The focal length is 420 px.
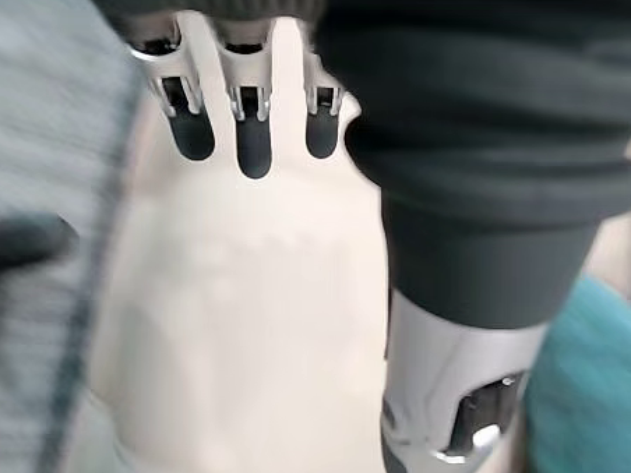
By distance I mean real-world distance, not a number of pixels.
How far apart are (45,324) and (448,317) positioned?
1.908 feet

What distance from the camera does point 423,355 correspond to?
68 mm

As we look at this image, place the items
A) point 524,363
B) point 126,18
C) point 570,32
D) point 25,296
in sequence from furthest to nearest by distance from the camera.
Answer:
point 25,296
point 126,18
point 524,363
point 570,32

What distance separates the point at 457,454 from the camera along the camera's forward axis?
0.079m

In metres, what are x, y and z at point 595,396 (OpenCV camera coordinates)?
(0.200, 0.115, 0.295)

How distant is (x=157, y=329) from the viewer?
25.6 centimetres

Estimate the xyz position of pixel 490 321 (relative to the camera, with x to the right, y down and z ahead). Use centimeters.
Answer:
(2.5, 1.2, 5.9)

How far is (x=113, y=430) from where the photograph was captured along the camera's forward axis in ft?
0.917

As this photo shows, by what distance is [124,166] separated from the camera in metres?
0.582

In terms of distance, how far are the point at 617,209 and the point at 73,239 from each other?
1.953 feet

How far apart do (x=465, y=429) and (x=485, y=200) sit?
45 mm

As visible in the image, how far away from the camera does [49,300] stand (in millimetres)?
522

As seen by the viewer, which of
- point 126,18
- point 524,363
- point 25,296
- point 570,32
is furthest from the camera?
point 25,296

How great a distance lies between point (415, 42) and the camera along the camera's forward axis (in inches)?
1.92

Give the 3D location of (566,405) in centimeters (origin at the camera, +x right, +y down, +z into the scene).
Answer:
(18.8, 12.6, 30.9)

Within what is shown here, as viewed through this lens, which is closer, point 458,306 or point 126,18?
point 458,306

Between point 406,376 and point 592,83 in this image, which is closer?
point 592,83

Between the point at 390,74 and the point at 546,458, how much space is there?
36.7 centimetres

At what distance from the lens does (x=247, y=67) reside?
0.135 m

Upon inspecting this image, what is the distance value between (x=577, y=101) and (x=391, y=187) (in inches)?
0.92

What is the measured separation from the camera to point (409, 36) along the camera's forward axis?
4.9 centimetres

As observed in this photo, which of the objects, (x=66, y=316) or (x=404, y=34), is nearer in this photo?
(x=404, y=34)
